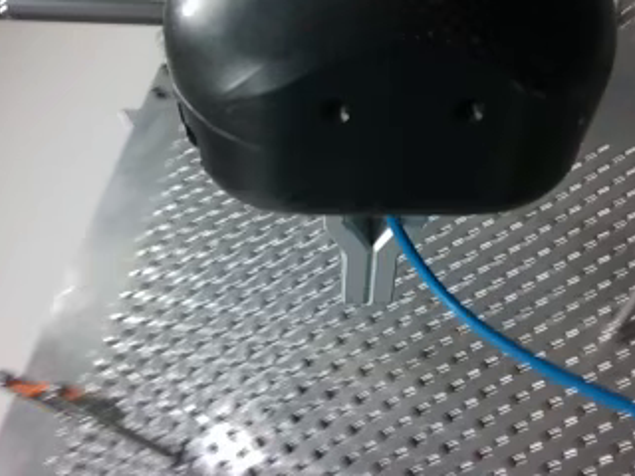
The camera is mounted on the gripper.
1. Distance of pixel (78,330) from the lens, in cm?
46.3
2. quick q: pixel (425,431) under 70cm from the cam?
Yes
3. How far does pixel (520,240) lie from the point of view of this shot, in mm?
441
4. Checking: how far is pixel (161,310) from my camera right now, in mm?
460
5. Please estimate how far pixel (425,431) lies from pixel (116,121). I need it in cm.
41.7
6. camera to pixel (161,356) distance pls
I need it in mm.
440
